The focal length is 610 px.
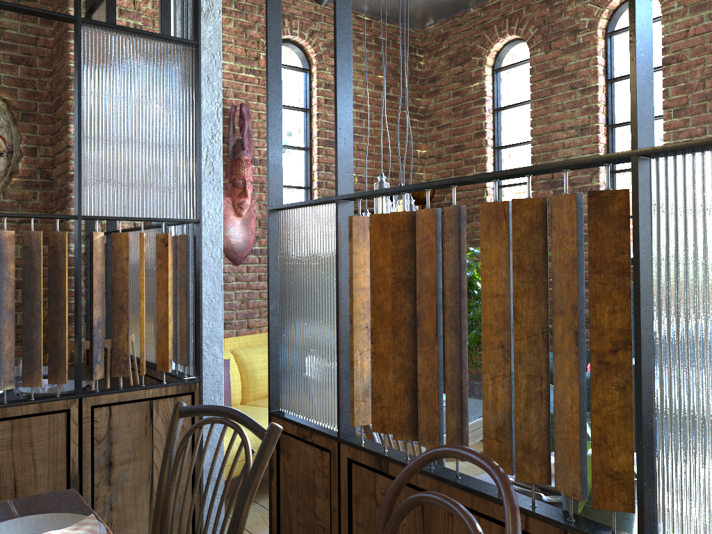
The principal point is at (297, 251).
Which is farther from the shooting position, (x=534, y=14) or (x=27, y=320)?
(x=534, y=14)

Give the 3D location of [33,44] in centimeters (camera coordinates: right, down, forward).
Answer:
(-157, -122, 364)

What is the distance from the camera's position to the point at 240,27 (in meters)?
4.42

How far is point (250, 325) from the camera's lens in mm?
4420

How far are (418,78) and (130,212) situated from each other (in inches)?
154

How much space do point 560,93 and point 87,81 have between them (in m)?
3.45

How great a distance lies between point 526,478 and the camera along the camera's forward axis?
107cm

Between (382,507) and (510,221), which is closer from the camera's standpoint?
(510,221)

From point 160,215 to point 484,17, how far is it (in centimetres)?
373

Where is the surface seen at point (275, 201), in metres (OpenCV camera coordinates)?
(-0.07, -0.14, 1.80)

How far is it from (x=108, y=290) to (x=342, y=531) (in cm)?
198

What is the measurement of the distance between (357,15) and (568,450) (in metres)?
4.62

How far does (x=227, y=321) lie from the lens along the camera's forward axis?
170 inches

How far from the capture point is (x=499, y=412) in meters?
1.13

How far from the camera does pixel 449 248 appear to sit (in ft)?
4.04

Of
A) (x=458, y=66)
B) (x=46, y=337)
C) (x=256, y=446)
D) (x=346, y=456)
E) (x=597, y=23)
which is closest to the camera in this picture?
(x=346, y=456)

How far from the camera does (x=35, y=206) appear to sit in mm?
3624

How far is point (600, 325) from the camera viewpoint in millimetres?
962

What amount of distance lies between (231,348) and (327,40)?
2535 millimetres

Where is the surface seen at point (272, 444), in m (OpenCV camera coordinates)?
(-0.05, 0.42, 1.34)

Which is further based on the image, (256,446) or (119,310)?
(256,446)

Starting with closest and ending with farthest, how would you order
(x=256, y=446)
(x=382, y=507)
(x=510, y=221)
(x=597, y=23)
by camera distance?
(x=510, y=221) → (x=382, y=507) → (x=256, y=446) → (x=597, y=23)

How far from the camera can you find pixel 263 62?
14.8ft
